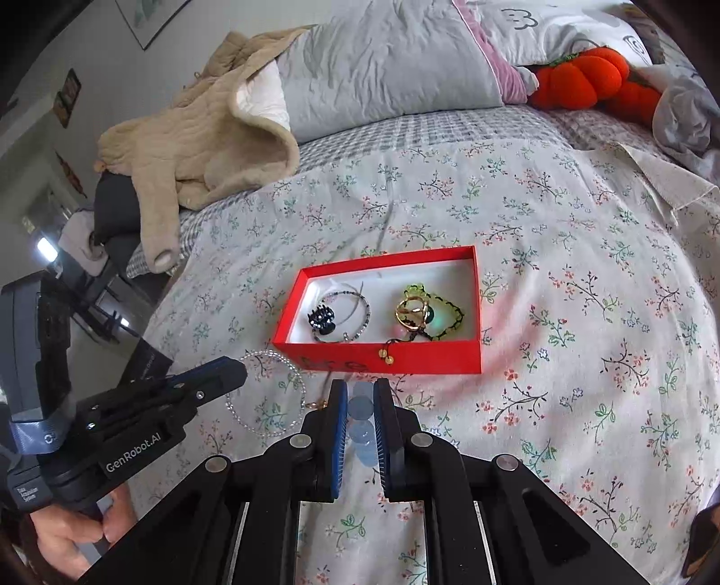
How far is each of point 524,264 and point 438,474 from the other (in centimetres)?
25.2

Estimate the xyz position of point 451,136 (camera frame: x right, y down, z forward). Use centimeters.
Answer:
(16.2, -32.5, 40.4)

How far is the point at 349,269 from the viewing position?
0.270 m

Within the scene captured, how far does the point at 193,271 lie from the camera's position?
0.567m

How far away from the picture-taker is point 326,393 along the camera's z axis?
0.852 ft

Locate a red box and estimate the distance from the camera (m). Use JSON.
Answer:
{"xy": [470, 360], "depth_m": 0.192}

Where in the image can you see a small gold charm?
[318,405]

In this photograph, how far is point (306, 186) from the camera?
47.7 centimetres

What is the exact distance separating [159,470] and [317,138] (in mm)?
843

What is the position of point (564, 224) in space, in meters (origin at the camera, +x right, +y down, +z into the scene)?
(0.246, -0.111, 0.255)

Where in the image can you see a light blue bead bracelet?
(362, 412)

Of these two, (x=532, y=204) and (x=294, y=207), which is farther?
(x=294, y=207)

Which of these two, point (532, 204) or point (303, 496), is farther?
point (532, 204)

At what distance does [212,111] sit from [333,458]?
43.12 inches

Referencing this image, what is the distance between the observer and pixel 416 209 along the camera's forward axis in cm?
37.4

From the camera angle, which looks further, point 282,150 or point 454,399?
point 282,150

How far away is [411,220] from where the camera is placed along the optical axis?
36.0 cm

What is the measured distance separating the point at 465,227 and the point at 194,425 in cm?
41.9

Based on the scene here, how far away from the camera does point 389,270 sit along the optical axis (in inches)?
9.93

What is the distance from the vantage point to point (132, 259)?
36.63 inches
